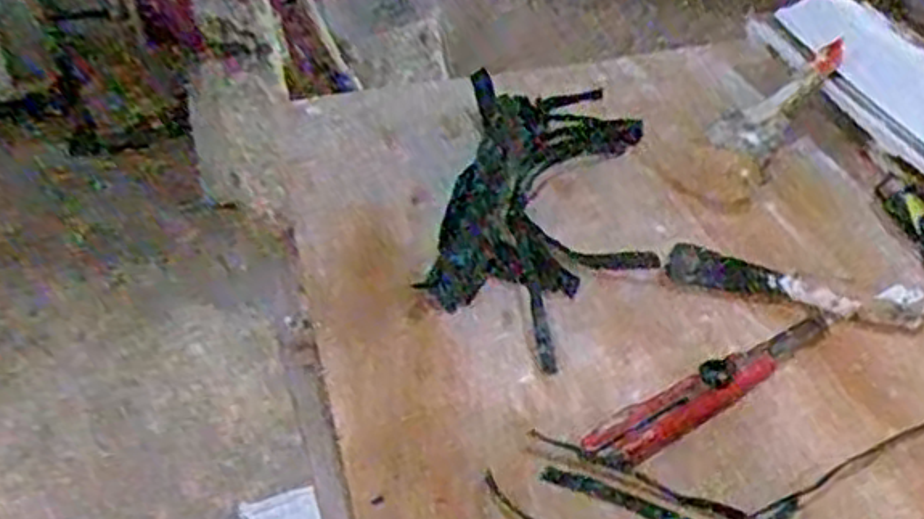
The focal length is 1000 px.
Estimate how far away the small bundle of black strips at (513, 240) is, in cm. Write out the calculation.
Edge pixels: (635, 118), (542, 371)
True size across the line of sight ≈ 20.0 cm
Size in pixels = √((635 - 542)² + (371 - 118)²) = 270 px
Distance = focal length × true size / size in pixels = 1000 × 20.0 / 270 = 74.1 cm
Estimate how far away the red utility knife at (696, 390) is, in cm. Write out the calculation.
Edge pixels: (598, 456), (823, 314)
True size across the line of sight ≈ 15.9 cm
Size in pixels = √((823 - 598)² + (456 - 314)²) = 266 px
Distance = focal length × true size / size in pixels = 1000 × 15.9 / 266 = 59.8 cm
